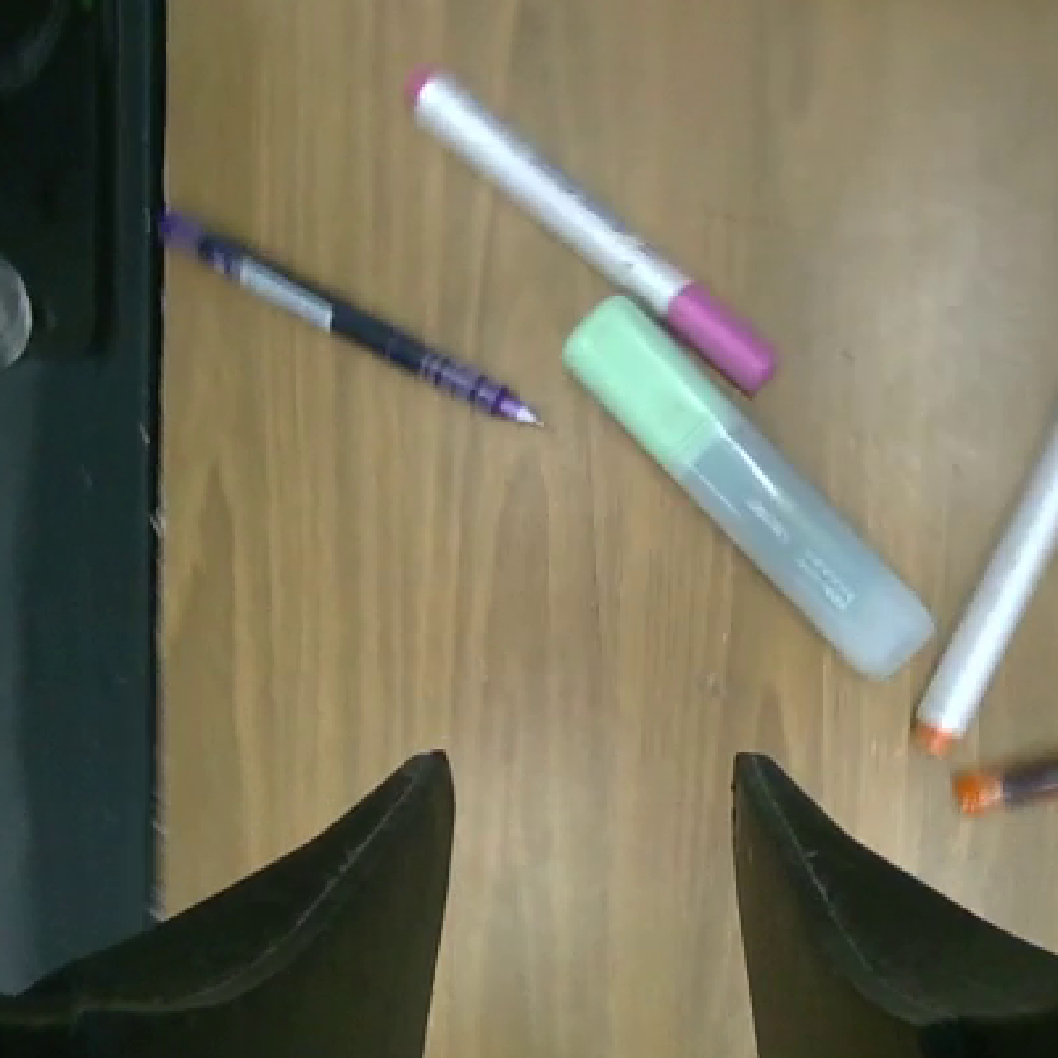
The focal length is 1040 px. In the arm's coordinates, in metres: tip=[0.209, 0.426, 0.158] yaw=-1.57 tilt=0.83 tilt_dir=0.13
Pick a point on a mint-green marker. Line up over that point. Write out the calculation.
Mint-green marker: pixel (621, 357)
Where the gripper would land: (679, 686)
Offset right in the image: about -0.012 m
Offset up in the image: about 0.084 m
Image right, in the arm's axes = (cos(yaw), sin(yaw)) = (cos(-1.57), sin(-1.57)) = (0.001, -1.000)
Image up, in the arm's axes = (-sin(yaw), cos(yaw)) = (1.000, 0.001)
Move = offset right * image right + offset up * image up = -0.012 * (0.001, -1.000) + 0.084 * (1.000, 0.001) = (0.084, 0.012) m
New position = tip + move = (0.209, 0.426) + (0.084, 0.012) = (0.293, 0.438) m
Distance to move = sqrt(0.084^2 + 0.012^2) = 0.085 m
Lined up before the move (within 0.02 m)? 0.085 >= 0.02, so no
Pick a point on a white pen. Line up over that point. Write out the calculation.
White pen: pixel (447, 112)
Where the gripper would land: (679, 686)
Offset right in the image: about -0.058 m
Offset up in the image: about 0.151 m
Image right, in the arm's axes = (cos(yaw), sin(yaw)) = (cos(-1.57), sin(-1.57)) = (0.001, -1.000)
Image up, in the arm's axes = (-sin(yaw), cos(yaw)) = (1.000, 0.001)
Move = offset right * image right + offset up * image up = -0.058 * (0.001, -1.000) + 0.151 * (1.000, 0.001) = (0.151, 0.058) m
New position = tip + move = (0.209, 0.426) + (0.151, 0.058) = (0.360, 0.484) m
Distance to move = sqrt(0.151^2 + 0.058^2) = 0.162 m
Lined up before the move (within 0.02 m)? 0.162 >= 0.02, so no
